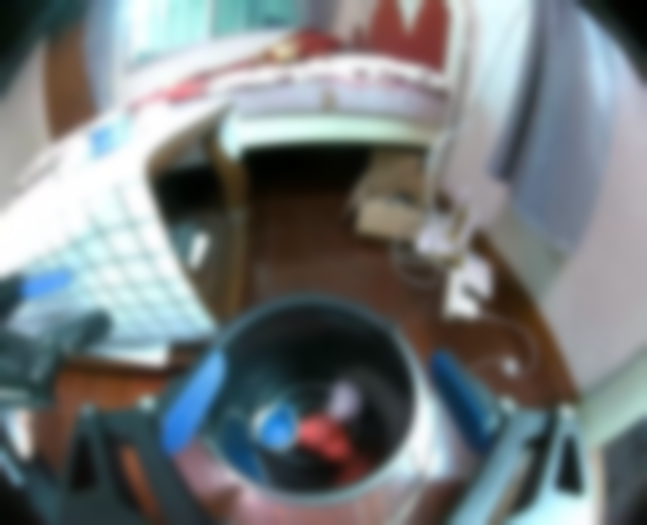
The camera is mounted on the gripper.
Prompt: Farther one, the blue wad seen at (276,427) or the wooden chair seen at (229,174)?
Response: the wooden chair

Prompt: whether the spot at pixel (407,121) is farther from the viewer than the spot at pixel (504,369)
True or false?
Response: true

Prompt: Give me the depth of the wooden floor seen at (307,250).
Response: 72 cm

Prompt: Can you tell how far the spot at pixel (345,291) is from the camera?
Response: 62 cm

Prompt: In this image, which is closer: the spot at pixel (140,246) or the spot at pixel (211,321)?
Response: the spot at pixel (140,246)

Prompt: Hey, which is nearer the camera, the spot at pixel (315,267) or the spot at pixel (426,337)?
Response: the spot at pixel (426,337)

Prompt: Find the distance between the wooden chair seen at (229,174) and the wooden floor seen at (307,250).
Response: 32 cm

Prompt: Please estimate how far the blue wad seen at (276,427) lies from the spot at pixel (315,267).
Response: 44 cm

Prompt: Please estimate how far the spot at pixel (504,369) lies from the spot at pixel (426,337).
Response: 22 cm

